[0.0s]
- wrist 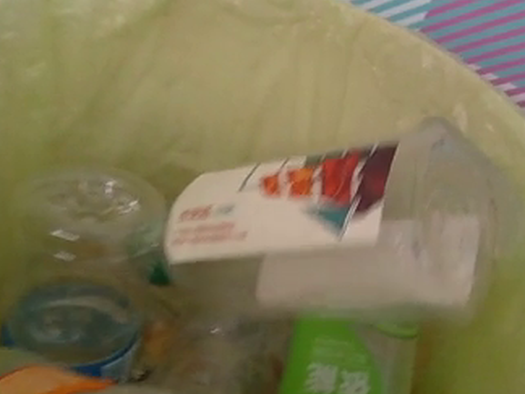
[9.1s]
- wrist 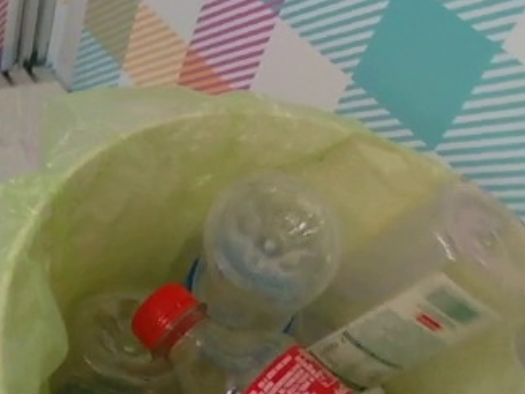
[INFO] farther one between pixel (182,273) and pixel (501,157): pixel (501,157)
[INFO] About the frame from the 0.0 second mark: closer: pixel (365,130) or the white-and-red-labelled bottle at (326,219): the white-and-red-labelled bottle at (326,219)
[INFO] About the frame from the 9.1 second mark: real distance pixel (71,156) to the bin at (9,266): 5.7 cm
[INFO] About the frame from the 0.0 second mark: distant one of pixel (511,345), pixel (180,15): pixel (180,15)
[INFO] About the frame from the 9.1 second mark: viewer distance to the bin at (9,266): 20.6 cm
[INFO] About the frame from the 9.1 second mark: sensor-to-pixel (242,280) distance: 27.5 cm
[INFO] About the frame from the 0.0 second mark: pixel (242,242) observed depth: 24.9 cm
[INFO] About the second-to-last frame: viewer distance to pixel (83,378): 21.3 cm
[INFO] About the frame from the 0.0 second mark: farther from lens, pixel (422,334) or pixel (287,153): pixel (287,153)
